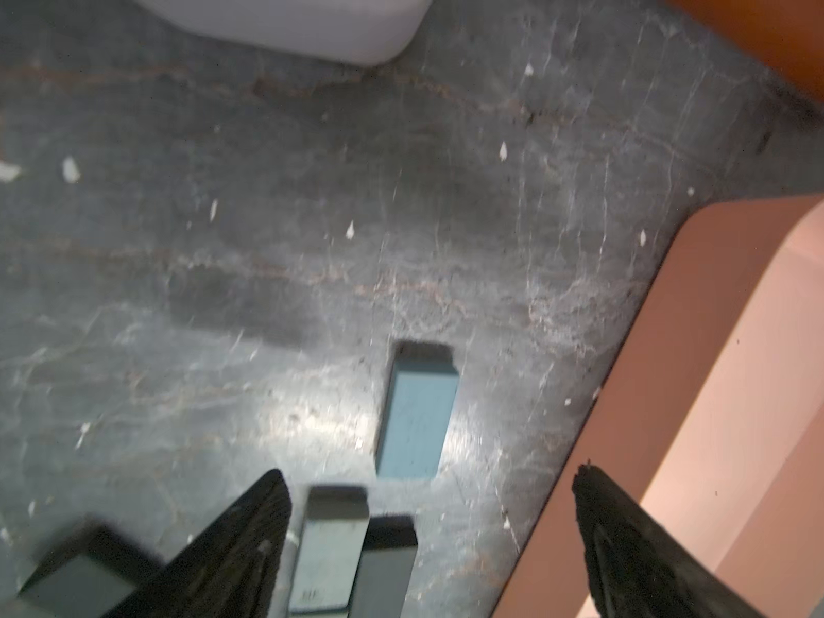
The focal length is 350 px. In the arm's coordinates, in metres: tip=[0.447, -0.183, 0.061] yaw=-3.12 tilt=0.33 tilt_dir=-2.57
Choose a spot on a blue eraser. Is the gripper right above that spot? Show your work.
Blue eraser: pixel (422, 380)
Going straight down, the gripper lands at: (406, 414)
Gap right in the picture: about 0.006 m
Gap up in the picture: about 0.013 m
Picture right, in the arm's axes = (cos(yaw), sin(yaw)) = (cos(-3.12), sin(-3.12)) = (-1.000, -0.022)
Picture up, in the arm's axes = (-sin(yaw), cos(yaw)) = (0.022, -1.000)
Move = gap right * picture right + gap up * picture up = 0.006 * (-1.000, -0.022) + 0.013 * (0.022, -1.000) = (-0.006, -0.013) m
New position = tip + move = (0.447, -0.183) + (-0.006, -0.013) = (0.441, -0.196) m
Distance to move = sqrt((-0.006)^2 + (-0.013)^2) = 0.014 m
Lined up (within 0.02 m)? 0.014 < 0.02, so yes
